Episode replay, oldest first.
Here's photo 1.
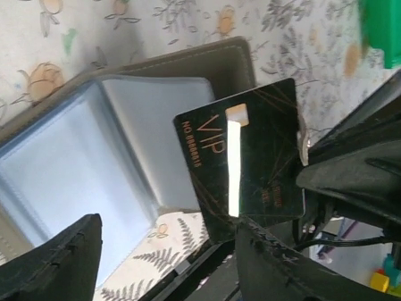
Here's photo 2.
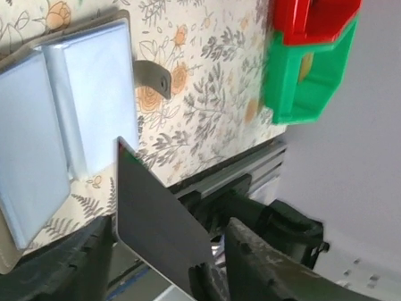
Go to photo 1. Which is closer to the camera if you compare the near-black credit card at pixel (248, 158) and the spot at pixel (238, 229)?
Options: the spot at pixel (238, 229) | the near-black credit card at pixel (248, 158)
the spot at pixel (238, 229)
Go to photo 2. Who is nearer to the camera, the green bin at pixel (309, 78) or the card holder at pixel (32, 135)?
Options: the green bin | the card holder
the card holder
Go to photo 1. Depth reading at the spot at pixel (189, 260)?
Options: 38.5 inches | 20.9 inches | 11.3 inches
11.3 inches
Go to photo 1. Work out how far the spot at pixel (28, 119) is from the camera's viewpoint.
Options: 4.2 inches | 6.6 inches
6.6 inches
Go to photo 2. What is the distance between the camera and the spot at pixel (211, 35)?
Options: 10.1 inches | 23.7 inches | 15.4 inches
15.4 inches
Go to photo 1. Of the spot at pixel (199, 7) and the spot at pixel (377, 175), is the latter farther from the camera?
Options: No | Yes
No
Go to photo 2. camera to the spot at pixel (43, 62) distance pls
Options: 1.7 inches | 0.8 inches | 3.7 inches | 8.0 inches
8.0 inches
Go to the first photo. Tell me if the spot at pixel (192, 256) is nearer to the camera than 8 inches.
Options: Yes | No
No
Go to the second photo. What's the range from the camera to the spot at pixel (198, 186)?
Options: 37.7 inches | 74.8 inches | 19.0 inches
19.0 inches
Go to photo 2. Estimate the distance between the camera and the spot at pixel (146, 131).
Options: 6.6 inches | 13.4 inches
13.4 inches
